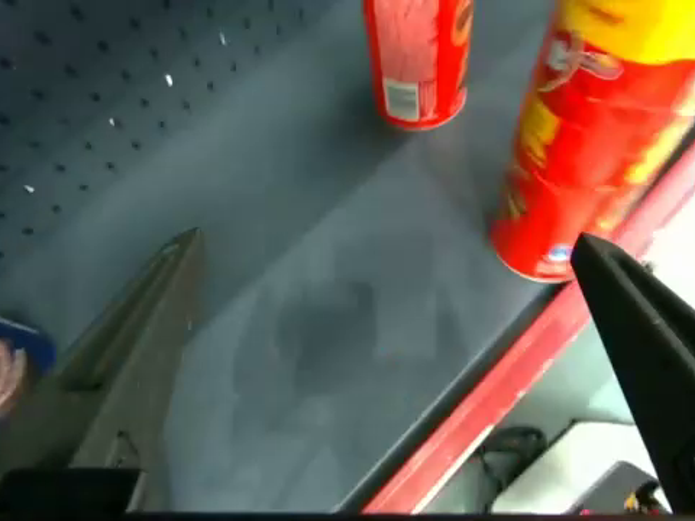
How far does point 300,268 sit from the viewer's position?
0.317 metres

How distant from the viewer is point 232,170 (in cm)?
36.2

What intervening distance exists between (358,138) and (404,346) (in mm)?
162

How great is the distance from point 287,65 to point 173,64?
92 mm

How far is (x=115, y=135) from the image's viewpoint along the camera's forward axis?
1.171 ft

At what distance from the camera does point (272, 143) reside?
1.204 ft

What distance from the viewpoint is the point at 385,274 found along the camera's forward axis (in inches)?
12.03

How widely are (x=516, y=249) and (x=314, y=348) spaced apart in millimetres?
134

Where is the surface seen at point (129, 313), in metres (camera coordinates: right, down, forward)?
(-0.043, 0.010, 0.094)

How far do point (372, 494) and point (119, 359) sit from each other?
0.690 ft

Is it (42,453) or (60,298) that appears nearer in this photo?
(42,453)

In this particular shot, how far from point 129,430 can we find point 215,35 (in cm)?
35.4

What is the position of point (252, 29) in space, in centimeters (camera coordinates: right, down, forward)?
(-7.6, -18.6, 38.5)

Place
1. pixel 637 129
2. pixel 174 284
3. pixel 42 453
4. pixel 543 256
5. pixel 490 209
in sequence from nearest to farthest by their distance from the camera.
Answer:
1. pixel 42 453
2. pixel 174 284
3. pixel 637 129
4. pixel 543 256
5. pixel 490 209

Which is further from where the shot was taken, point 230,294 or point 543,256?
point 230,294

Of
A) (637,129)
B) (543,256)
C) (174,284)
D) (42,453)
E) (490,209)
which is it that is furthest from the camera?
(490,209)

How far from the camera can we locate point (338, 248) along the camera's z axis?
32.0 centimetres

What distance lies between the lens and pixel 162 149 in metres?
0.383

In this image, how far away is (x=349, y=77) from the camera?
383 mm

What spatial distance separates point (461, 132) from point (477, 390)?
18.3cm

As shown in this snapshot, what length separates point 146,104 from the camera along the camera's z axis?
0.361 meters

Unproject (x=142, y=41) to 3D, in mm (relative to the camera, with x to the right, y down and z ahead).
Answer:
(-141, -151, 331)
